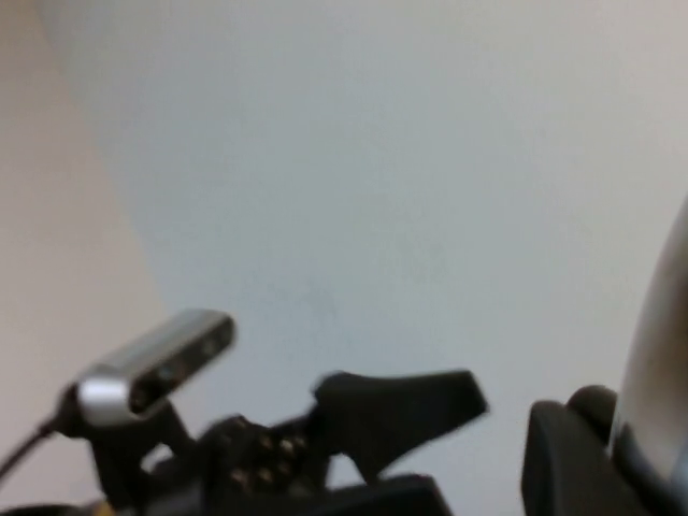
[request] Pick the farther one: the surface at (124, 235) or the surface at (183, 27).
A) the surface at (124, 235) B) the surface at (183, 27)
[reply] A
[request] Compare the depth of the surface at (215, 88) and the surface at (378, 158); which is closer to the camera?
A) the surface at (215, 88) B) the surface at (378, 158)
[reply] B
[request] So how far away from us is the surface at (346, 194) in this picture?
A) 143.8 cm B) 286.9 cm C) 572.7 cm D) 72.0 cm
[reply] D
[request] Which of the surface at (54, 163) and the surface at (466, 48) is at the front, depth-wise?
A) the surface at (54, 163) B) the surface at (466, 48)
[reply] B
